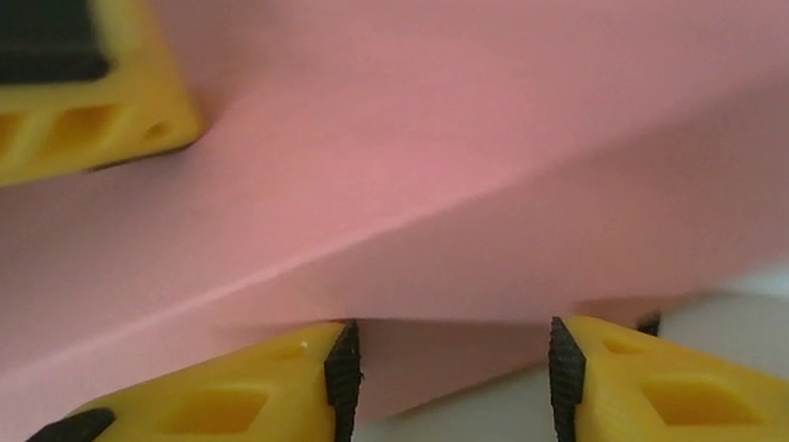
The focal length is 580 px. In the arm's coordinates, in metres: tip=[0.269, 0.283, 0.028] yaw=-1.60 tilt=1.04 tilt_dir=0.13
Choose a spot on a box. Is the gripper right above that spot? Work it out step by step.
Box: pixel (455, 44)
Going straight down, the gripper lands at: (457, 353)
Offset right in the picture ≈ 0.009 m
Offset up in the picture ≈ 0.040 m
Picture right, in the arm's axes = (cos(yaw), sin(yaw)) = (cos(-1.60), sin(-1.60)) = (-0.029, -1.000)
Picture up, in the arm's axes = (-sin(yaw), cos(yaw)) = (1.000, -0.029)
Move = offset right × picture right + offset up × picture up = 0.009 × (-0.029, -1.000) + 0.040 × (1.000, -0.029) = (0.040, -0.010) m
Goal = tip + move = (0.269, 0.283) + (0.040, -0.010) = (0.309, 0.273) m
Distance to move = √(0.040² + (-0.010)²) = 0.041 m
Lined up (within 0.02 m)? 0.041 ≥ 0.02, so no
